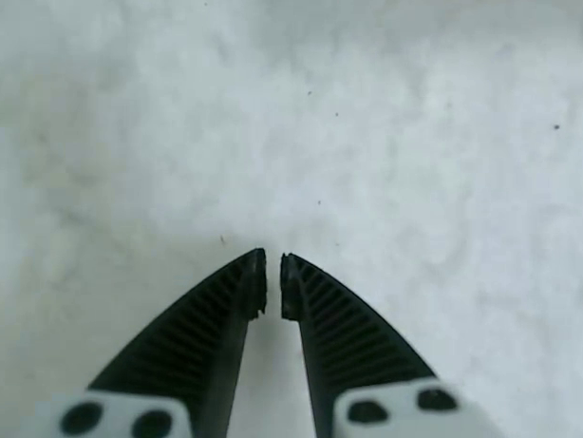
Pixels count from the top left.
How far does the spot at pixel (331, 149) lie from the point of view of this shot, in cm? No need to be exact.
Around 13 centimetres.
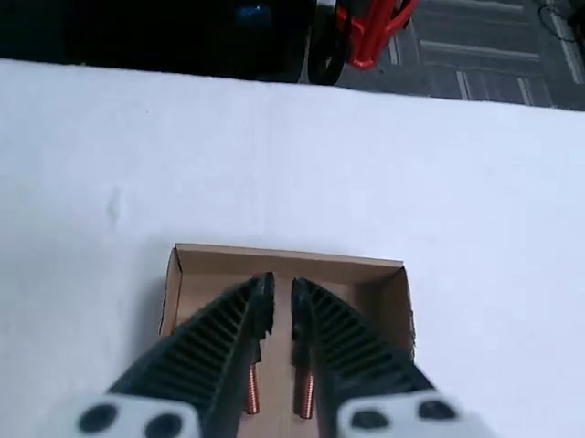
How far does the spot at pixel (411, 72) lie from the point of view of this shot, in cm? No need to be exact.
Around 121 centimetres.
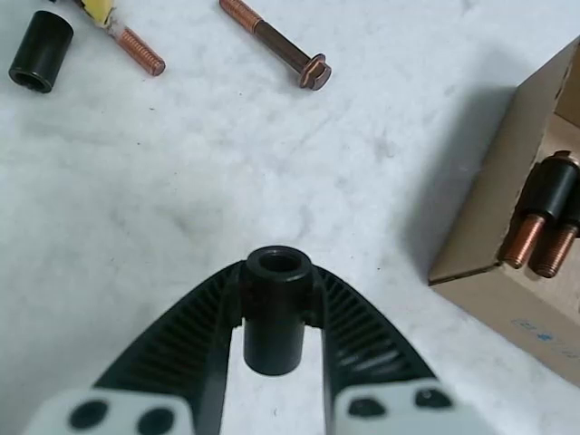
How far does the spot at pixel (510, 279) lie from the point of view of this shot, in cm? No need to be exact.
Around 15 centimetres.
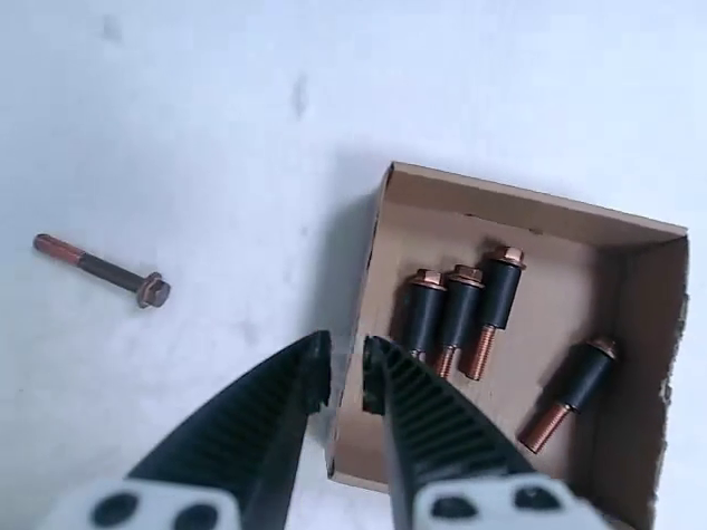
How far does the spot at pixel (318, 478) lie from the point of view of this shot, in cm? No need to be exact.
Around 26 centimetres.
